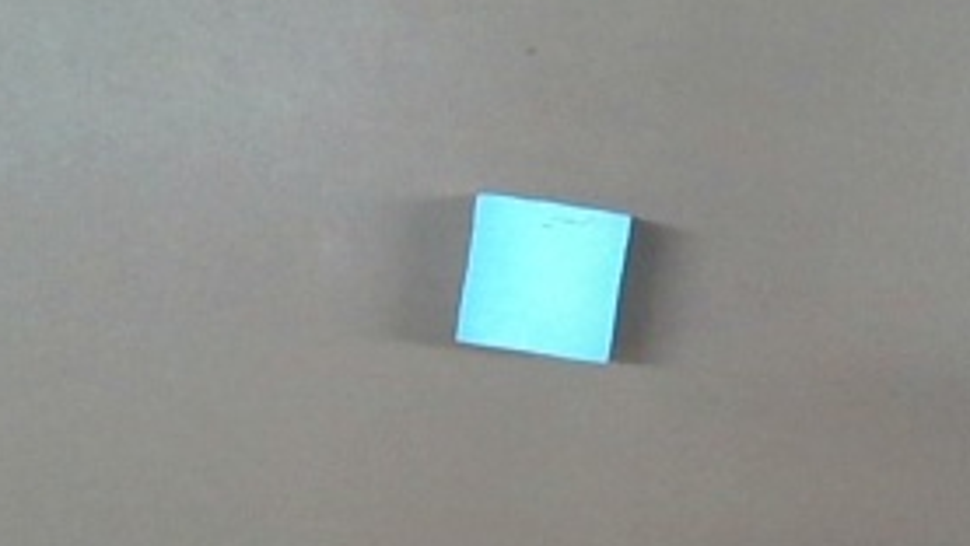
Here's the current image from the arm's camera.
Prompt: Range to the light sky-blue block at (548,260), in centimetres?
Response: I'd say 53.7 cm.

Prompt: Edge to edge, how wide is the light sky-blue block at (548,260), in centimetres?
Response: Somewhere near 6.1 cm.

